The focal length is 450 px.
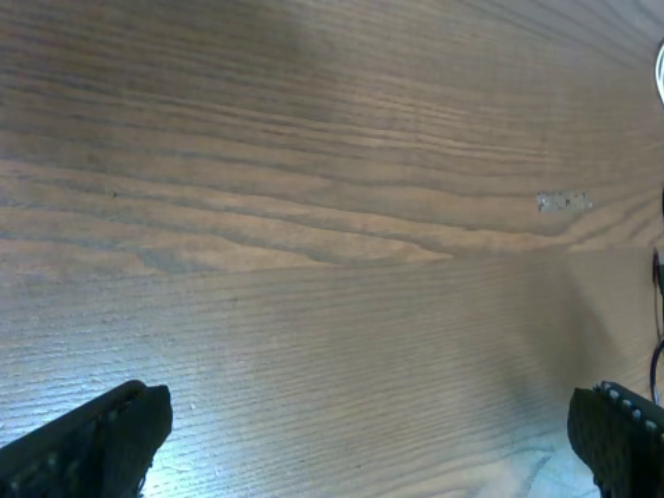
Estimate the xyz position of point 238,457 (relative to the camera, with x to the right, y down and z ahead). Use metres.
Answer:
(-0.052, 0.118, 0.260)

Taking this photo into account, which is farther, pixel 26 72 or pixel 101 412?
pixel 26 72

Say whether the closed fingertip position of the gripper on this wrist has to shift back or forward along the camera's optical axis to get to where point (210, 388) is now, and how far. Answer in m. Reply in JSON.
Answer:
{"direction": "forward", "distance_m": 0.159}

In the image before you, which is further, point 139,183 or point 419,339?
point 419,339

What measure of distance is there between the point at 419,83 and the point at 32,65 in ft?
0.74

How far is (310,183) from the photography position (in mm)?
280

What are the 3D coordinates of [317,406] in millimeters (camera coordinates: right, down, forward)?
(-8, 98, 281)

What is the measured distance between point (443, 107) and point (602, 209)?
0.708ft

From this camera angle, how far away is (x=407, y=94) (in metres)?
0.31

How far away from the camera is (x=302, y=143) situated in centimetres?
27.8

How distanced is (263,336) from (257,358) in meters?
0.01

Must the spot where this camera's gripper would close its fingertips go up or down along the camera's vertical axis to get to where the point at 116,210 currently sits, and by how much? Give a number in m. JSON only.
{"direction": "up", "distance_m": 0.053}

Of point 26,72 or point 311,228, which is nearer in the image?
point 26,72

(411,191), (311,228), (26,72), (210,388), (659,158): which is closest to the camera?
(26,72)

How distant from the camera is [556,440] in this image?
1.267ft

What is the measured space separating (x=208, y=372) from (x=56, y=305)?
8.0cm

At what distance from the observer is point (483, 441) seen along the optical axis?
346mm

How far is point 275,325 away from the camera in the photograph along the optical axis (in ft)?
0.88

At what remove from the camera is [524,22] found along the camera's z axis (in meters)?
0.37

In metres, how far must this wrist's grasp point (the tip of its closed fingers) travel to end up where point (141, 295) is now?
0.18

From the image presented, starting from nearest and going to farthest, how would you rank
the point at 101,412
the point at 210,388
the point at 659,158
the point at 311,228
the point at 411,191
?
the point at 101,412
the point at 210,388
the point at 311,228
the point at 411,191
the point at 659,158

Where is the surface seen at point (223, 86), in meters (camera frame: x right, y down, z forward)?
(-0.060, -0.091, 0.256)

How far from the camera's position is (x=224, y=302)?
25.6 centimetres

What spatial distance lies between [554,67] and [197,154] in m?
0.32

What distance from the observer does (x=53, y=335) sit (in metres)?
0.22

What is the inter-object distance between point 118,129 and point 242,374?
0.475 feet

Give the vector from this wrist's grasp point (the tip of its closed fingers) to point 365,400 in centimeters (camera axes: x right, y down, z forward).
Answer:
(1.5, 6.7, 20.2)
